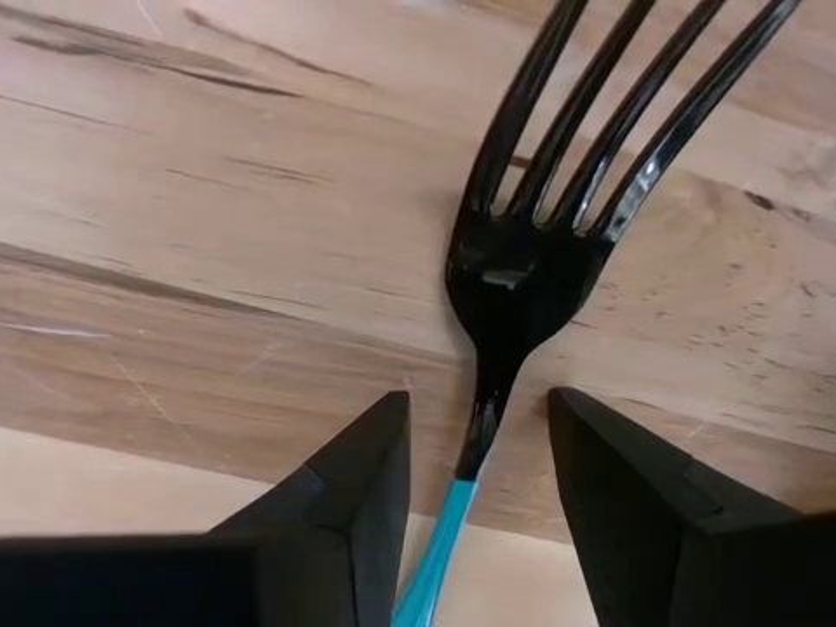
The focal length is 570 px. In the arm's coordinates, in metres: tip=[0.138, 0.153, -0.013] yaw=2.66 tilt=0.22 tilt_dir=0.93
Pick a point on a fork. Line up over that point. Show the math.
Fork: pixel (526, 262)
Spot straight below the gripper: (480, 409)
Gap right in the picture ~ 0.006 m
Gap up in the picture ~ 0.032 m
Picture right, in the arm's axes = (cos(yaw), sin(yaw)) = (cos(2.66), sin(2.66)) = (-0.886, 0.463)
Picture up, in the arm's axes = (-sin(yaw), cos(yaw)) = (-0.463, -0.886)
Move = gap right * picture right + gap up * picture up = 0.006 * (-0.886, 0.463) + 0.032 * (-0.463, -0.886) = (-0.020, -0.026) m
New position = tip + move = (0.138, 0.153) + (-0.020, -0.026) = (0.118, 0.127) m
Distance to move = sqrt((-0.020)**2 + (-0.026)**2) = 0.033 m
Lined up to begin with (within 0.02 m)? 0.033 >= 0.02, so no
